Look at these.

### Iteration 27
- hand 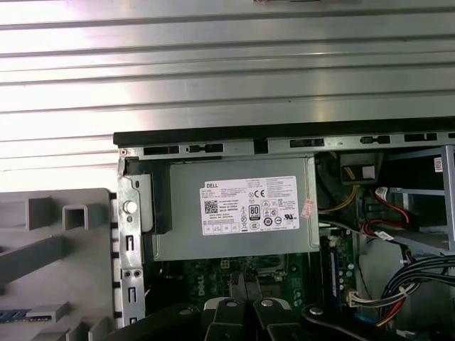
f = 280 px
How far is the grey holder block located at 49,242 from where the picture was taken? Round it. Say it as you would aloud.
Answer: Thirty-five centimetres.
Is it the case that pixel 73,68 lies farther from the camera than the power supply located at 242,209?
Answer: Yes.
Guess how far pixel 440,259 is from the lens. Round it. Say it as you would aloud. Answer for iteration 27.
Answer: Thirty centimetres.
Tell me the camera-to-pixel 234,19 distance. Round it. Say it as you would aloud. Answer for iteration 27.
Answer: Thirty-nine centimetres.

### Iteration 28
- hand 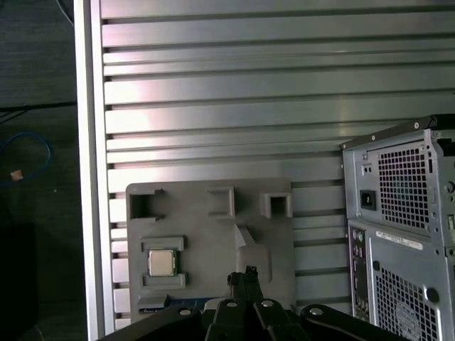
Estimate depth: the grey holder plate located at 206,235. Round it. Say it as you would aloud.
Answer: Thirty-seven centimetres.
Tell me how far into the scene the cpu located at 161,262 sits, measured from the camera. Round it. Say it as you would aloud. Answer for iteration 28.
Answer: Thirty-six centimetres.
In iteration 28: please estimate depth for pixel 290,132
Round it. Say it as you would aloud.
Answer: Thirty-nine centimetres.

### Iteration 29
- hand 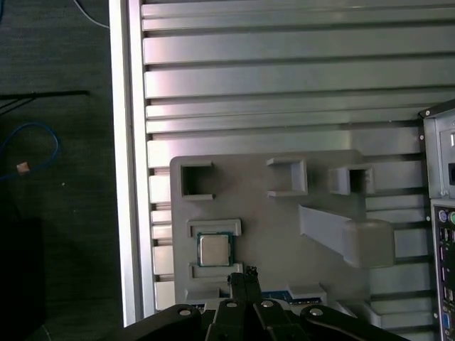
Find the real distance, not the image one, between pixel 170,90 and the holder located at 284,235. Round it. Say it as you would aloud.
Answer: Twenty-one centimetres.
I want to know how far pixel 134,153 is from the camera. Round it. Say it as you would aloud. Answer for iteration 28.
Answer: Thirty-eight centimetres.

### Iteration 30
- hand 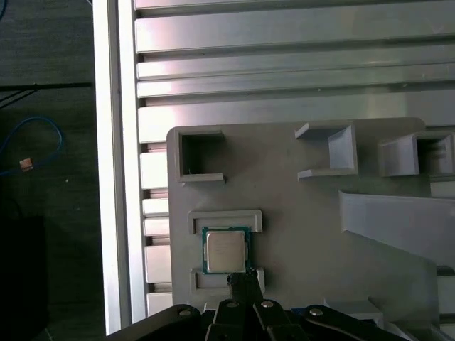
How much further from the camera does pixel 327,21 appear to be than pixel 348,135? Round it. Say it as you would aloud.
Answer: Five centimetres.
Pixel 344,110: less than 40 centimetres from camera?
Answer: Yes.
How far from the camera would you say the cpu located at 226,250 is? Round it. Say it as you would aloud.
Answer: Twenty-two centimetres.
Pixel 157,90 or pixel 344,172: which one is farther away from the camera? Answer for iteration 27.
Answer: Pixel 157,90.
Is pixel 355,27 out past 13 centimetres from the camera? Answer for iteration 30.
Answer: Yes.
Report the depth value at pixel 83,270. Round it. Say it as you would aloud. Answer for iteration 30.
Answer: One hundred nine centimetres.
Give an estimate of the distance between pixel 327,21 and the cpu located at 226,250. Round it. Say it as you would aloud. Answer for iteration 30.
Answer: Twenty-one centimetres.
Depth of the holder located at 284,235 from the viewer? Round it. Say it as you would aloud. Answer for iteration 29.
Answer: Thirty-one centimetres.
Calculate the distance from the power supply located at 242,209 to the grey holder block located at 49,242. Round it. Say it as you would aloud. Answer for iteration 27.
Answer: Twenty-seven centimetres.
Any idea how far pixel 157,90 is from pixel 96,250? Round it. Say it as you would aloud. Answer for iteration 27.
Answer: Twenty-three centimetres.
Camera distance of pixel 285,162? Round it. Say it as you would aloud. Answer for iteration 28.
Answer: Thirty-eight centimetres.
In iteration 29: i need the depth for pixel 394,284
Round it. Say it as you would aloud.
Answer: Thirty-two centimetres.
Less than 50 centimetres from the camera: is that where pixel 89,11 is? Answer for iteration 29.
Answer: No.
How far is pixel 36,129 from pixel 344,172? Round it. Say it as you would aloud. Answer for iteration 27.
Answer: Thirty-nine centimetres.
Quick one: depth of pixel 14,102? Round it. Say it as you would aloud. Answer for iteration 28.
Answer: One hundred twenty-five centimetres.
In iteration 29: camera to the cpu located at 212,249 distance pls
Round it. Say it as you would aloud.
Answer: Thirty centimetres.
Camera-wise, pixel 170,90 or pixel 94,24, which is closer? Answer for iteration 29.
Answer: Pixel 170,90.
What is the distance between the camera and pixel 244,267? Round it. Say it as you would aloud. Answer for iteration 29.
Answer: Thirty-one centimetres.
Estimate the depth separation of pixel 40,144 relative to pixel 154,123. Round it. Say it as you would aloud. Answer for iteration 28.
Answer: Eighty-six centimetres.
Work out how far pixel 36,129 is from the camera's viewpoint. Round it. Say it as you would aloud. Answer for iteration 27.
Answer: Thirty-eight centimetres.
